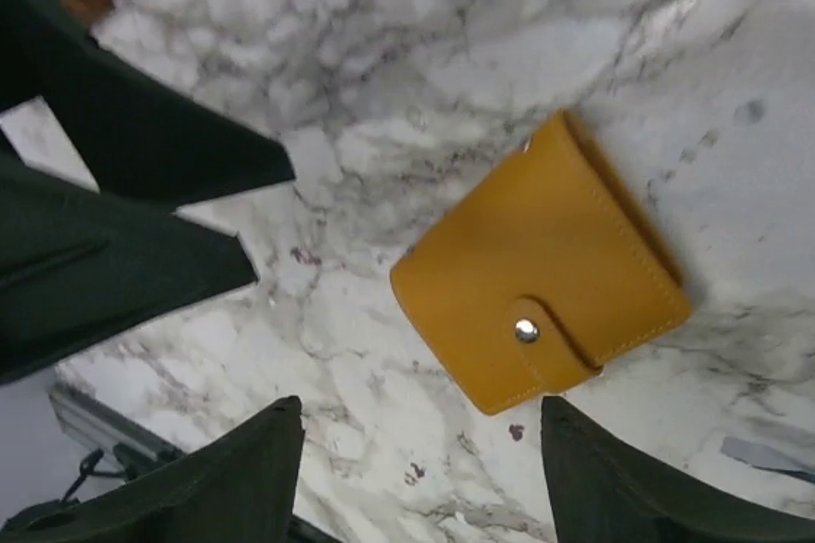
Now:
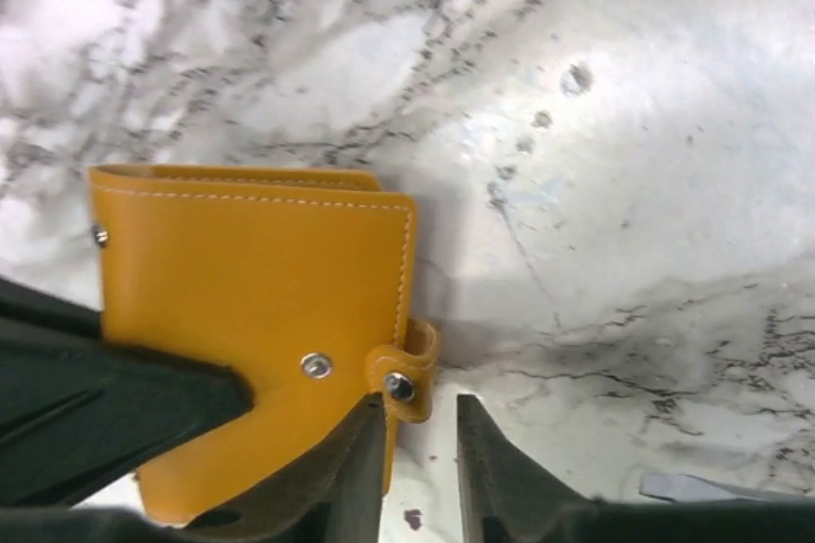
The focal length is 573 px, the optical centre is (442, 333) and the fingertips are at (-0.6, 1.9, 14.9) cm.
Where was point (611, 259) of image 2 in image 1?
[742, 264]
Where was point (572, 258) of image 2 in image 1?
[708, 256]
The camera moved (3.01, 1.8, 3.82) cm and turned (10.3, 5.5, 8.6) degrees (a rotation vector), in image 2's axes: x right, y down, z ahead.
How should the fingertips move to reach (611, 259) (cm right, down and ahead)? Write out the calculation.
In image 1: (742, 264)
Lens distortion: small
With the camera's turn undone = (742, 264) rotated by (-10.3, -5.5, -8.6) degrees = (667, 330)
Parallax in y = 330 - 259 = 71 px
Pixels from centre = 330 - 333 = -3 px
Depth = (focal length * move down - pixels from centre * move ahead) / parallax = (573 * 1.8 - (-3) * 3.82) / 71 = (1031.4 - (-11.46)) / 71 = 1042.86 / 71 = 14.7 cm
Right of the camera = (x - centre x) * depth / focal length = (611 - 442) * 14.7 / 573 = 4.3 cm
Down from the camera = (y - centre y) * depth / focal length = (259 - 333) * 14.7 / 573 = -1.9 cm
Offset = (right, down, depth) - fingertips = (4.3, -1.9, 14.7) - (-0.6, 1.9, 14.9) = (4.9, -3.8, -0.2) cm
Is that point where the fingertips would close? no
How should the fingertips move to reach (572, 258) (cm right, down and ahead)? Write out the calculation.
In image 1: (708, 256)
Lens distortion: small
With the camera's turn undone = (708, 256) rotated by (-10.3, -5.5, -8.6) degrees = (635, 327)
Parallax in y = 327 - 258 = 69 px
Pixels from centre = 327 - 333 = -6 px
Depth = (focal length * move down - pixels from centre * move ahead) / parallax = (573 * 1.8 - (-6) * 3.82) / 69 = (1031.4 - (-22.92)) / 69 = 1054.32 / 69 = 15.3 cm
Right of the camera = (x - centre x) * depth / focal length = (572 - 442) * 15.3 / 573 = 3.5 cm
Down from the camera = (y - centre y) * depth / focal length = (258 - 333) * 15.3 / 573 = -2.0 cm
Offset = (right, down, depth) - fingertips = (3.5, -2.0, 15.3) - (-0.6, 1.9, 14.9) = (4.1, -3.9, 0.4) cm
Is that point where the fingertips would close? no
